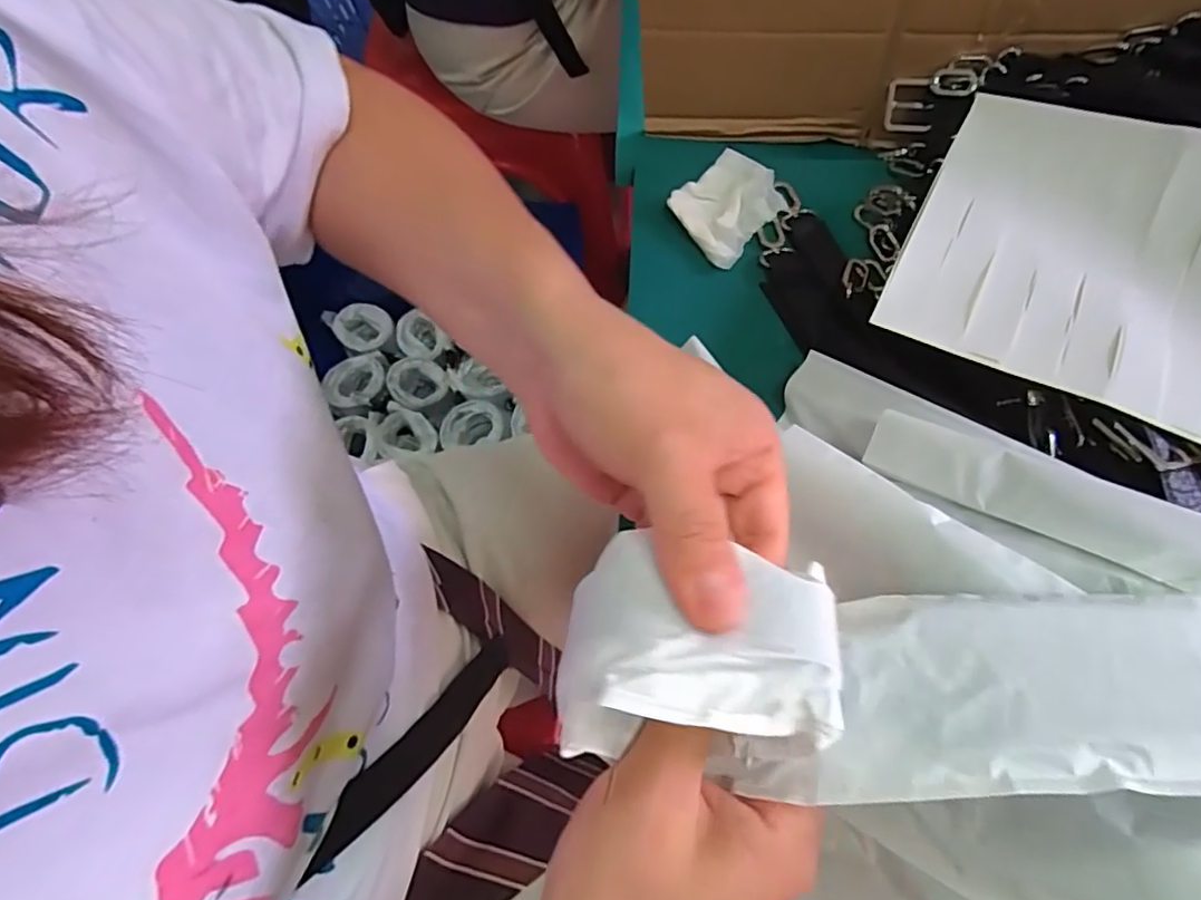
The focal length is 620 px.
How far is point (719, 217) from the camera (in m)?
0.417
